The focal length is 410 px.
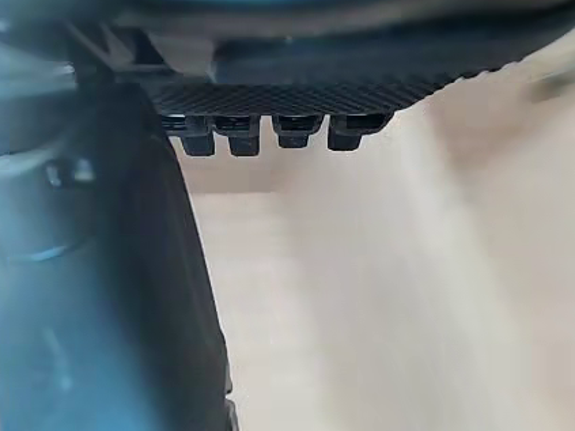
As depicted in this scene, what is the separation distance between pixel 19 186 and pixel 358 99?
0.057 meters

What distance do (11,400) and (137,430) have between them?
0.016 meters

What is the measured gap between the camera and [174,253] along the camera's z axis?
0.053m

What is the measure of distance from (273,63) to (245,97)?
1.9 cm

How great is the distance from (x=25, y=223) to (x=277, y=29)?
34 mm

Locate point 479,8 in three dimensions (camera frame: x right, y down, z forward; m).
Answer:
(0.022, -0.024, 0.050)

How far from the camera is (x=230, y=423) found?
0.070 meters

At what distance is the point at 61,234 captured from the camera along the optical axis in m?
0.042

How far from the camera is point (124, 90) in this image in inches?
1.92

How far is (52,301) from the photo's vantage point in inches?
1.75

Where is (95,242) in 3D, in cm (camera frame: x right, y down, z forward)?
(-2.1, 0.3, 4.4)

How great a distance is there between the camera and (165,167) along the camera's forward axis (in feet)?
0.176

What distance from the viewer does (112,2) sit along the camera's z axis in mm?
43

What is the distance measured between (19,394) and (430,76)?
0.070 metres

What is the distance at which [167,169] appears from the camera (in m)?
0.055

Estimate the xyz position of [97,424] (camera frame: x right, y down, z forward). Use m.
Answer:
(-0.025, 0.027, 0.051)

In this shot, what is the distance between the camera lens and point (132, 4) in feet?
0.141
